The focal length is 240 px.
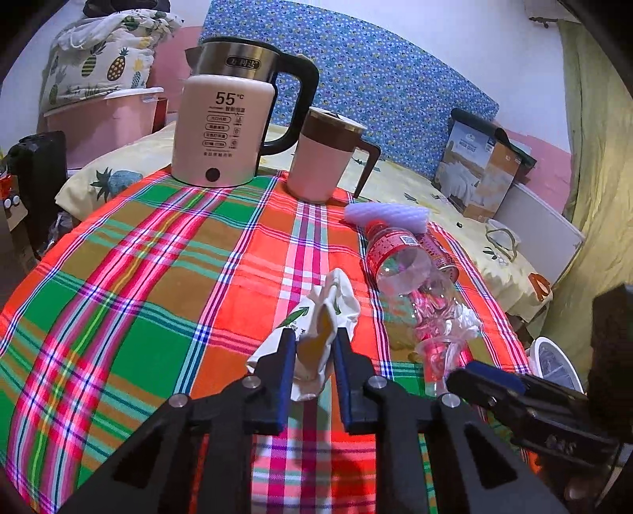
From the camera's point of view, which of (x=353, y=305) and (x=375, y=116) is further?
(x=375, y=116)

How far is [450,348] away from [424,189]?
4.175ft

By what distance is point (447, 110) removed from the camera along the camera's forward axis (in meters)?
1.117

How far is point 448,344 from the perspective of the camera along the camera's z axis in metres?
0.160

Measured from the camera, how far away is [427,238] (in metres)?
0.273

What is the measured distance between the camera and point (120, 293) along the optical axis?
0.452 feet

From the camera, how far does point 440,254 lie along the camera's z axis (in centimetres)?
25.4

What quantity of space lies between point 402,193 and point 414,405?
98.6cm

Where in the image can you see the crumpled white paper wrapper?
(317, 328)

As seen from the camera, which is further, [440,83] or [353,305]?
[440,83]

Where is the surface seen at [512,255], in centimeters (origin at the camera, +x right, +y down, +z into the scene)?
(98.1, -8.7, 90.0)

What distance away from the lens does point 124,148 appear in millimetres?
498

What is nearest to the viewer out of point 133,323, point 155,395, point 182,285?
point 155,395

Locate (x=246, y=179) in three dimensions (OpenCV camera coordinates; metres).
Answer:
(-0.101, -0.141, 0.342)

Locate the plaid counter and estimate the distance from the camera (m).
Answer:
(158, 277), 0.162 m

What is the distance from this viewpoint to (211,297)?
0.553 feet

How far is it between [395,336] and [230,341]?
0.443 ft

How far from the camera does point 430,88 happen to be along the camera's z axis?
40.63 inches

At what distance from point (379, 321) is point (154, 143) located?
814mm
